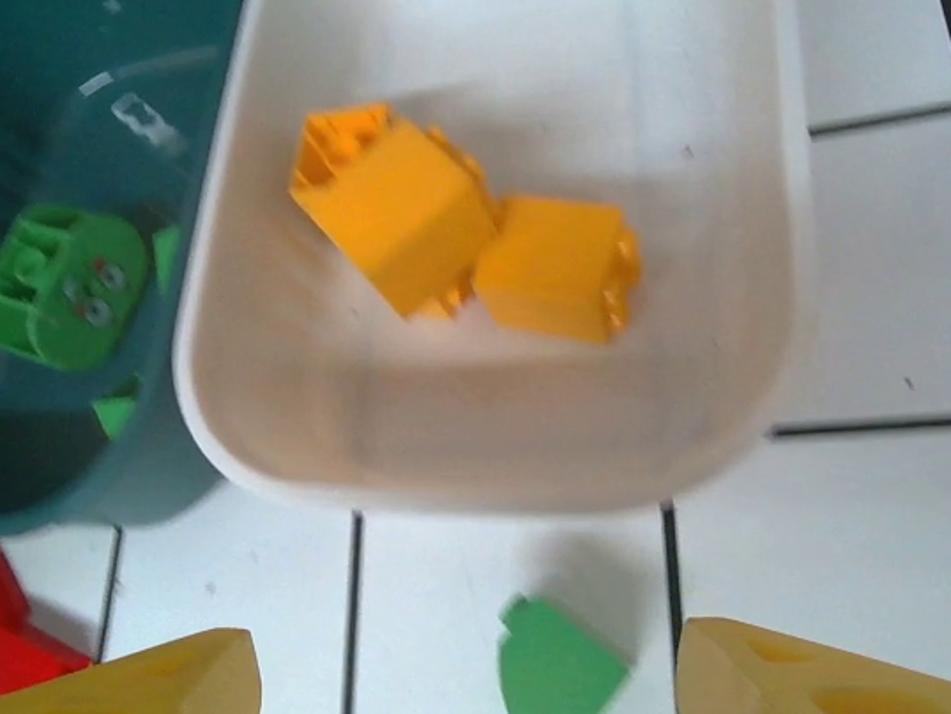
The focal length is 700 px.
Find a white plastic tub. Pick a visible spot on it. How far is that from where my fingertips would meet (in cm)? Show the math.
Where the fingertips would meet: pixel (463, 662), depth ≈ 9.3 cm
White plastic tub: pixel (644, 92), depth ≈ 24.7 cm
Forward = object depth - fingertip depth = 24.7 - 9.3 = 15.4 cm
Right of the fingertips ≈ 6.8 cm
Down from the fingertips ≈ -14.6 cm
Distance = √(forward² + right² + down²) = √(15.4² + 6.8² + (-14.6)²) = 22.3 cm
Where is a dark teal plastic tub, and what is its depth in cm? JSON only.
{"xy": [57, 89], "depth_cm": 33.1}
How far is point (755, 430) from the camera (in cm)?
14.2
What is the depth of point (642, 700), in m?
0.192
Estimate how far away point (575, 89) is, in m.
0.257
